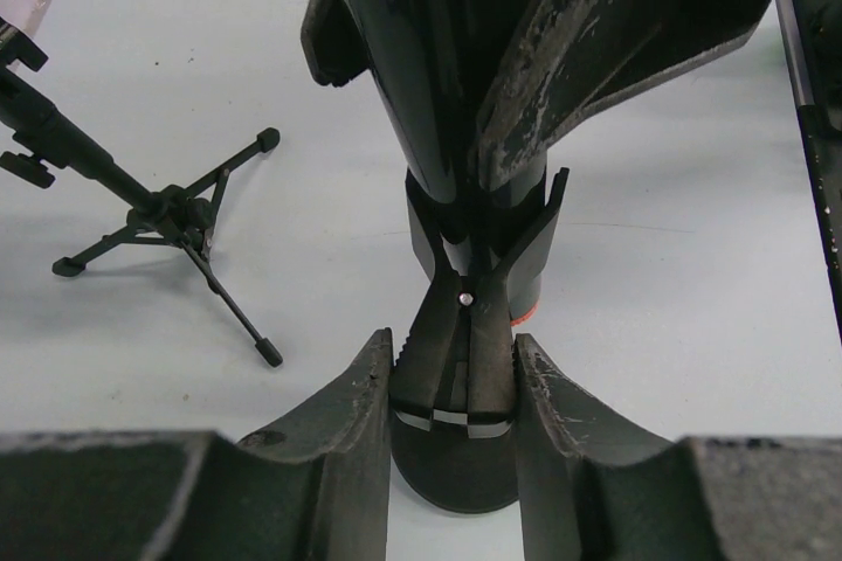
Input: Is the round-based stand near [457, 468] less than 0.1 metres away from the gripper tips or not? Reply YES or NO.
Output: NO
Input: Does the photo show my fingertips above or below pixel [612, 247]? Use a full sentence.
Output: The fingertips appear below pixel [612, 247] in the photo.
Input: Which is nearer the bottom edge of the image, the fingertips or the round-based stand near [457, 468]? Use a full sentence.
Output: The round-based stand near [457, 468] is closer to the bottom edge than the fingertips.
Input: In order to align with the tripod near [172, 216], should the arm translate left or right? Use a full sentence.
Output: To bring the tool in line with the tripod near [172, 216], nudge it left.
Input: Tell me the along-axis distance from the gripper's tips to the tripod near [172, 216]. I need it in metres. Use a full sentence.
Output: For the fingertips to be even with the tripod near [172, 216], the arm must advance 0.165 metres.
